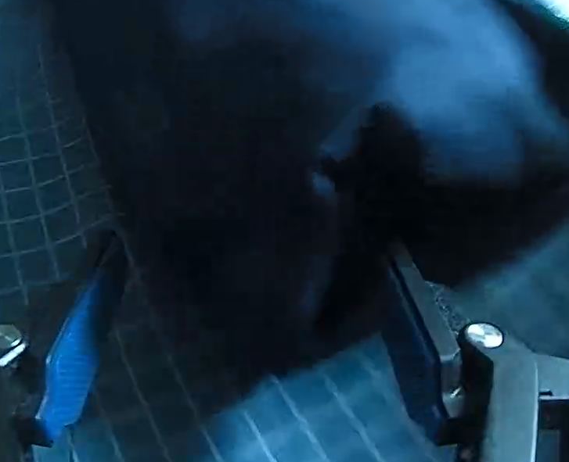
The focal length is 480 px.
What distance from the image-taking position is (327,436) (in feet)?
0.458

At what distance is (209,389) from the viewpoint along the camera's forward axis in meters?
0.143

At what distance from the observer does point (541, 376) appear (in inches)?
2.99

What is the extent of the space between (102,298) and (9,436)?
45 mm

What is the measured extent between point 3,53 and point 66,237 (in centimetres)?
12.5

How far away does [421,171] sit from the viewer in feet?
0.400

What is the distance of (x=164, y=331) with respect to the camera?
0.490 ft

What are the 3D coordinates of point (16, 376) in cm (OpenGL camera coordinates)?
(-4.3, -2.6, -6.9)

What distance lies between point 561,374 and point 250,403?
0.305 ft

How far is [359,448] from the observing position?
0.138m

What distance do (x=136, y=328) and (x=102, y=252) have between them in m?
0.053

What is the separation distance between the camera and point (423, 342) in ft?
0.280

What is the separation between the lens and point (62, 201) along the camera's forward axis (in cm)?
17.2

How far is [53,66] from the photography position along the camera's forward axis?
207 mm

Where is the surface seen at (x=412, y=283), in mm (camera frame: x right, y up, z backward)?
(27, -12, -100)

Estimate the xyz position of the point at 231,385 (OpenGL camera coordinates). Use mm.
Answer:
(-15, -49, -144)

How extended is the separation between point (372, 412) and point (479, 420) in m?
0.081
